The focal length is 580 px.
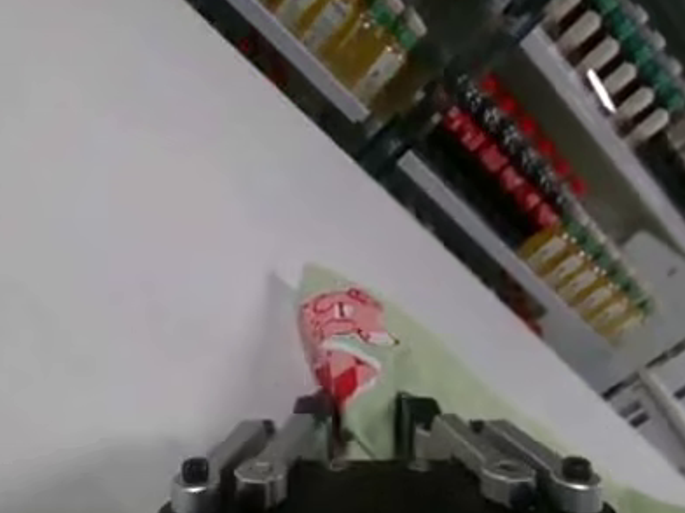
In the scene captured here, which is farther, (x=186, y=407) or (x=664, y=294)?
(x=664, y=294)

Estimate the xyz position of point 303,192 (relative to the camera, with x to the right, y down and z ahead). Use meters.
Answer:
(-0.028, -0.044, 0.403)

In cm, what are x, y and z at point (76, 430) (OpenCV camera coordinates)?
(-7.4, 4.8, 15.7)

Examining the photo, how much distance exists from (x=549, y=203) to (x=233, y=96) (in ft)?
3.758

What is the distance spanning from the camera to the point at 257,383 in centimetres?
23.1

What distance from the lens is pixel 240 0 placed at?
1094 millimetres

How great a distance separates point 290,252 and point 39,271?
16.1 centimetres

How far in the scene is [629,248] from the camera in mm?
1841

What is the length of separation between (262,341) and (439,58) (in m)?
1.025

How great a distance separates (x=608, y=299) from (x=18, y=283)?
159.3 centimetres

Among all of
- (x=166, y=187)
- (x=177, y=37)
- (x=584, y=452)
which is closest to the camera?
(x=166, y=187)

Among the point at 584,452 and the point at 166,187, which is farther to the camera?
the point at 584,452

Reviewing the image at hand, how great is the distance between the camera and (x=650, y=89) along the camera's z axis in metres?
1.306

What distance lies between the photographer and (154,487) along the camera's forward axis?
0.164m

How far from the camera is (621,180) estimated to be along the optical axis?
173.8 cm

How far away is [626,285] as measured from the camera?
1.533m

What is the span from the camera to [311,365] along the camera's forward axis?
0.264m

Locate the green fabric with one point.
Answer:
(367, 414)
